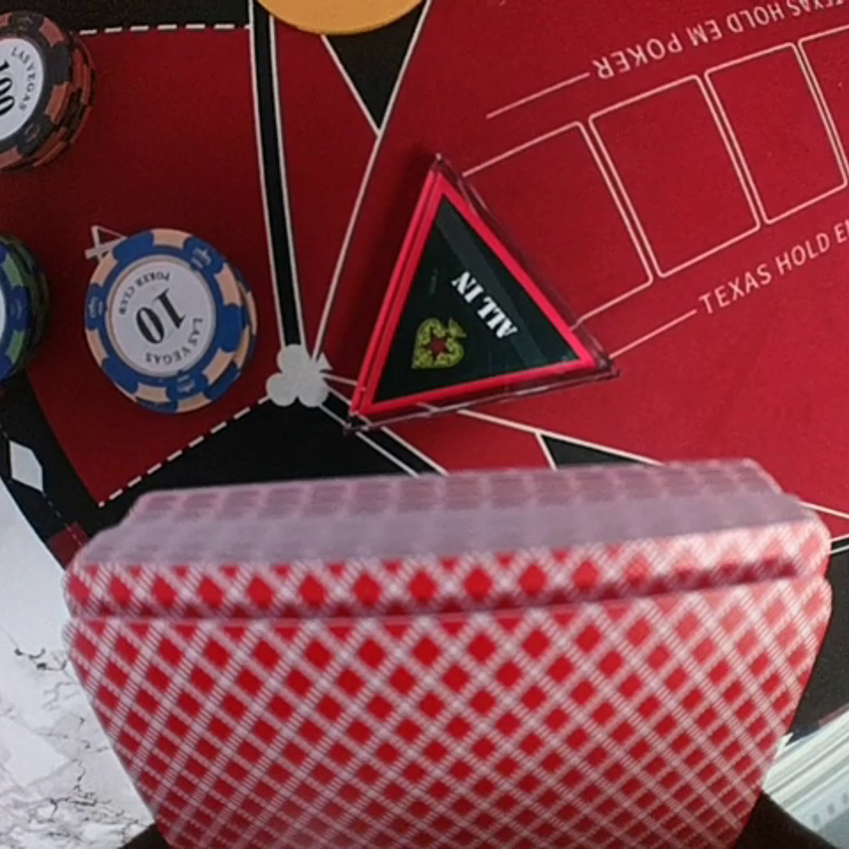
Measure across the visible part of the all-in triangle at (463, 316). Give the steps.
Real size ≈ 5.4 cm
Edges: (352, 408), (524, 267)
Size in pixels = √((524 − 352)² + (408 − 267)²) = 222 px
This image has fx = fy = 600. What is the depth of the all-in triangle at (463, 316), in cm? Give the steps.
Distance from the camera = focal length × real size / size in pixels = 600 × 5.4 / 222 = 14.6 cm
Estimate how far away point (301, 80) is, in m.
0.12
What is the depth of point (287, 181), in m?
0.13
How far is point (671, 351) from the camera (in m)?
0.15
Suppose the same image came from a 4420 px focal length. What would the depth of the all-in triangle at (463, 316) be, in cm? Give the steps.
Distance from the camera = focal length × real size / size in pixels = 4420 × 5.4 / 222 = 107.5 cm
